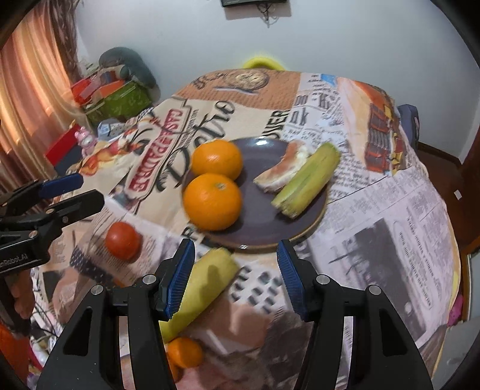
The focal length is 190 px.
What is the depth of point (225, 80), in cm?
44.9
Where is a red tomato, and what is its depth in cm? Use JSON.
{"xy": [124, 241], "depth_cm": 19.4}
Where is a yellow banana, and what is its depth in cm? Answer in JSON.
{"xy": [204, 288], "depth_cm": 14.8}
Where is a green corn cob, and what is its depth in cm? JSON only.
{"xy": [306, 180], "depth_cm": 19.3}
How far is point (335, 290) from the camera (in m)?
0.066
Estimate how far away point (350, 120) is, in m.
0.296
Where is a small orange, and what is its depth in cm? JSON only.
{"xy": [184, 352], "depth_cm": 11.0}
